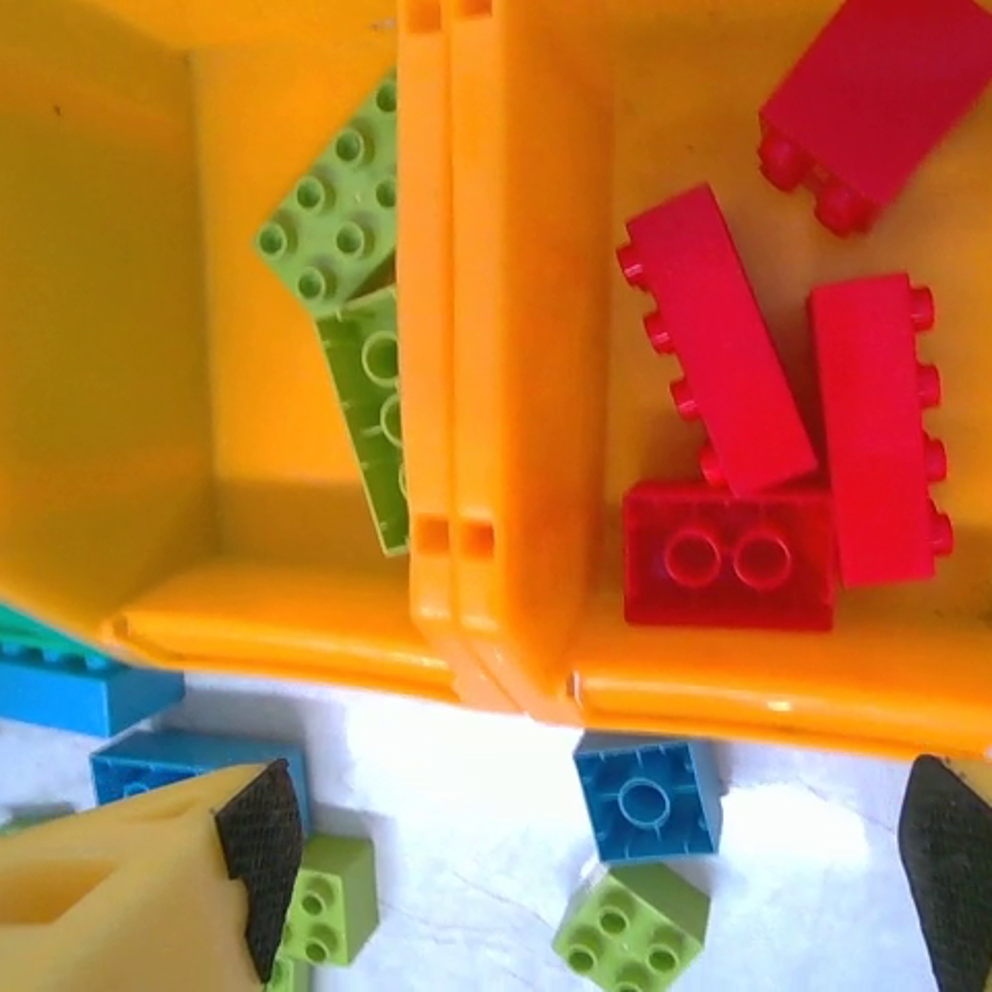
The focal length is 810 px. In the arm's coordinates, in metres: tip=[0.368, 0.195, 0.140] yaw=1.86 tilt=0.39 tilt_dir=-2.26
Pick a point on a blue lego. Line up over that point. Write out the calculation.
Blue lego: at (652, 786)
Spot straight below the gripper: (694, 590)
Error right in the picture ≈ -0.011 m
Error up in the picture ≈ -0.056 m
Picture right, in the arm's axes = (cos(yaw), sin(yaw)) = (cos(1.86), sin(1.86)) = (-0.285, 0.958)
Picture up, in the arm's axes = (-sin(yaw), cos(yaw)) = (-0.958, -0.285)
Move = error right × picture right + error up × picture up = -0.011 × (-0.285, 0.958) + (-0.056) × (-0.958, -0.285) = (0.057, 0.005) m
Target = tip + move = (0.368, 0.195) + (0.057, 0.005) = (0.425, 0.200) m
Length of the move = √(0.057² + 0.005²) = 0.057 m
Lined up before moving (within 0.02 m)? 0.057 ≥ 0.02, so no
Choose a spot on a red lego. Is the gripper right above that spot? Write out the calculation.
Red lego: at (891, 73)
Spot straight below the gripper: (694, 590)
Error right in the picture ≈ 0.039 m
Error up in the picture ≈ 0.107 m
Picture right, in the arm's axes = (cos(yaw), sin(yaw)) = (cos(1.86), sin(1.86)) = (-0.285, 0.958)
Picture up, in the arm's axes = (-sin(yaw), cos(yaw)) = (-0.958, -0.285)
Move = error right × picture right + error up × picture up = 0.039 × (-0.285, 0.958) + 0.107 × (-0.958, -0.285) = (-0.114, 0.007) m
Target = tip + move = (0.368, 0.195) + (-0.114, 0.007) = (0.254, 0.202) m
Length of the move = √((-0.114)² + 0.007²) = 0.114 m
Lined up (within 0.02 m)? 0.114 ≥ 0.02, so no
